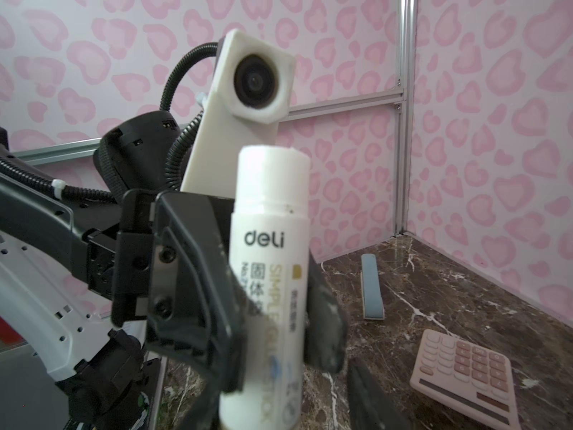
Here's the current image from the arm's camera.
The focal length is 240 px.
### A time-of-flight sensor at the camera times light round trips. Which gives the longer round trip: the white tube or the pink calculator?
the pink calculator

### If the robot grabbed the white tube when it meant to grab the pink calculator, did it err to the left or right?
left

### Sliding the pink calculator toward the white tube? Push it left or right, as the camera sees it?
left

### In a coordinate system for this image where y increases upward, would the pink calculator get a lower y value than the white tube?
yes

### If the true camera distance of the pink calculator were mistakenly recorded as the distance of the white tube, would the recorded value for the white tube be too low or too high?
too high

